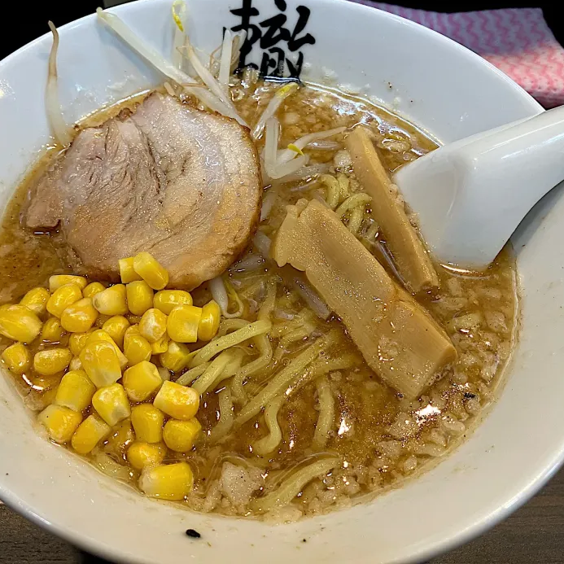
1. Is the corn kernel at pixel (168, 481) or the chashu pork slice at pixel (153, 192) the nearer one?
corn kernel
2. Grasp planning: width of the corn kernel at pixel (168, 481) in mm?
9
3. I'd like to know the width of the chashu pork slice at pixel (153, 192). Report lengths in mm.
75
4. The corn kernel at pixel (168, 481): how long in mm?
14
5. Give an estimate of the distance between the chashu pork slice at pixel (153, 192) and the corn kernel at pixel (168, 481). Report lengths in mm.
91
